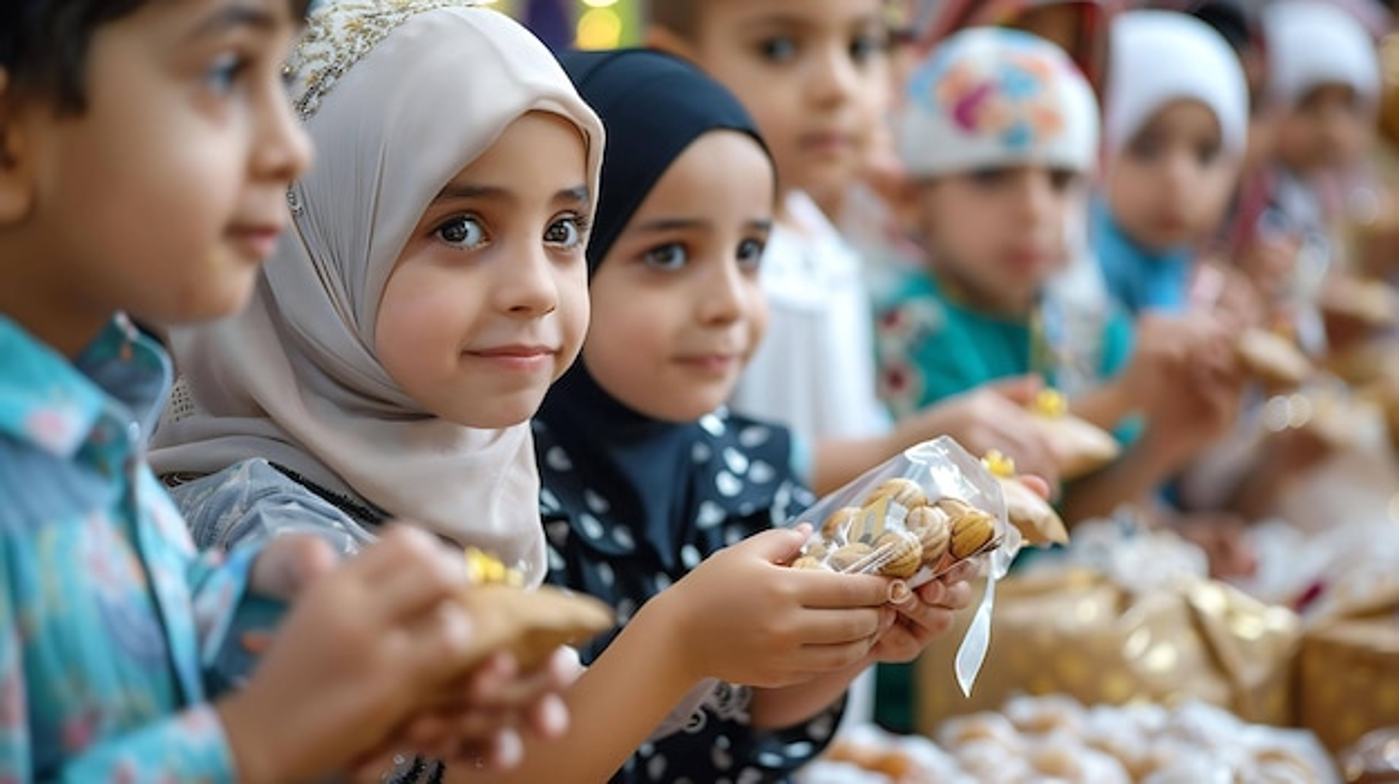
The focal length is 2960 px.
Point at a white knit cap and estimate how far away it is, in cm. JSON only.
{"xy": [995, 106], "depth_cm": 251.6}
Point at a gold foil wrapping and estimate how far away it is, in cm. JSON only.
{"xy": [1125, 648], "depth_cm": 215.7}
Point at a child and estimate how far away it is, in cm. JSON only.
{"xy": [1006, 262], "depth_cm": 250.7}
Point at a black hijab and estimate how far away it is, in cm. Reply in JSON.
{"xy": [582, 412], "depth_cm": 176.7}
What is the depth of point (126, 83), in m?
1.283
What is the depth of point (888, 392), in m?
2.516
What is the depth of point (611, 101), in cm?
175.7
